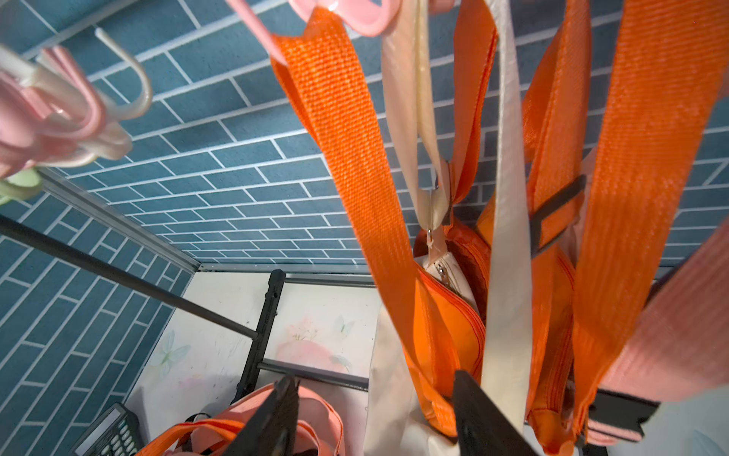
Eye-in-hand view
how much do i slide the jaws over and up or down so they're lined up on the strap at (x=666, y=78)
Right by 9.8 centimeters and up by 9.4 centimeters

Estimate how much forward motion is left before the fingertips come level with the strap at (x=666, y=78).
3.6 centimeters

